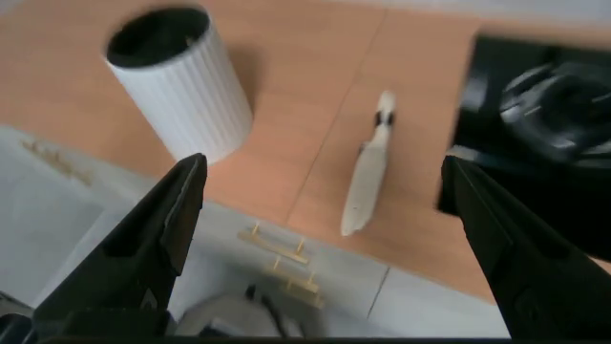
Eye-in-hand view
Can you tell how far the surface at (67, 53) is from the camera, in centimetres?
74.4 centimeters.
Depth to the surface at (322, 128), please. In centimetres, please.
52.7 centimeters.
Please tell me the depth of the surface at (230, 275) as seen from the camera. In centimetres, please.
123.7 centimeters.
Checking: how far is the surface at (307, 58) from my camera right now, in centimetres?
62.4 centimeters.
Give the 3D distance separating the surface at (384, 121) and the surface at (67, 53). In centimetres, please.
76.5 centimeters.
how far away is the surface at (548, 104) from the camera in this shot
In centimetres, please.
49.2 centimeters.
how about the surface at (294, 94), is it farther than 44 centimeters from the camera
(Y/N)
Y.
